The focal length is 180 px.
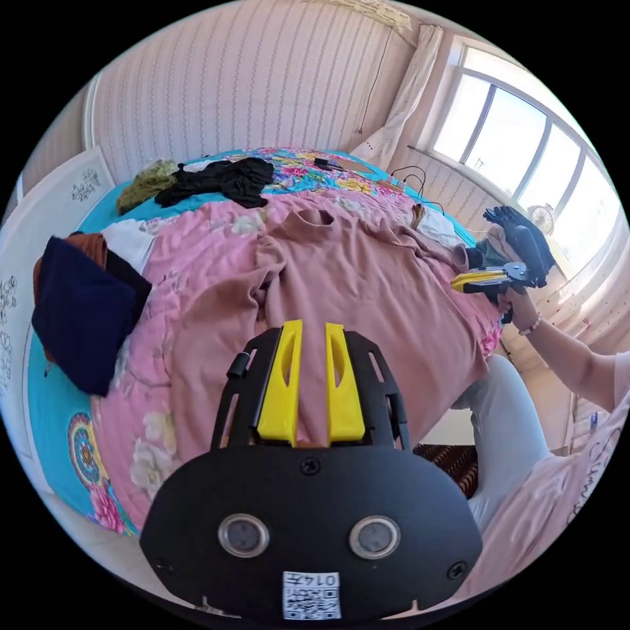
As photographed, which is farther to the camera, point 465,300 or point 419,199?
point 419,199

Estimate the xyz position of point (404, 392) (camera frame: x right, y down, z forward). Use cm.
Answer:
(17.1, 13.9, 32.3)

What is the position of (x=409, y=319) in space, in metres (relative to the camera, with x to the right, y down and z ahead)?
(0.220, -0.005, 0.410)

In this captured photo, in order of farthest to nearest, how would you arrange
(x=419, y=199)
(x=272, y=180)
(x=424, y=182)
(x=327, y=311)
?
1. (x=424, y=182)
2. (x=419, y=199)
3. (x=272, y=180)
4. (x=327, y=311)

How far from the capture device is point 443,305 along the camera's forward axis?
1.500ft

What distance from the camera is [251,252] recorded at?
44.5 cm

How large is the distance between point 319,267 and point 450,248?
2.088 ft

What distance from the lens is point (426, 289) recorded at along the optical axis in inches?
18.41

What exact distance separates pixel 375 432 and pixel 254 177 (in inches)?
40.17

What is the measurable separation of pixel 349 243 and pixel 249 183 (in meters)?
0.57

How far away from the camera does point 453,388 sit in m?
0.36

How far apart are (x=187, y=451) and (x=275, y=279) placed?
368mm

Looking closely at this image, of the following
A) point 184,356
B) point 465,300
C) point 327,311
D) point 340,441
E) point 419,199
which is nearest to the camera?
point 340,441

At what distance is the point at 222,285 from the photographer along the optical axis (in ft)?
1.03

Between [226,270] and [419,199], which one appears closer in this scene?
[226,270]

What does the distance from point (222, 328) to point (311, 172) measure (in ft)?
3.53

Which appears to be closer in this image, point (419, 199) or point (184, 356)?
point (184, 356)

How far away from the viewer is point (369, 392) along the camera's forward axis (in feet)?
0.25

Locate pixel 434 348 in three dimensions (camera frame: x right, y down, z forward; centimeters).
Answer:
(27.7, 6.5, 38.1)

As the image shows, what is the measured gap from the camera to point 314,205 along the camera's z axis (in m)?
0.61

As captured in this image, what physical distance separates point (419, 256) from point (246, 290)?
0.56 metres

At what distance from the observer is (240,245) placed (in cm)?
45.1

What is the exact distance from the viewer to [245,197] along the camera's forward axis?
58.4cm
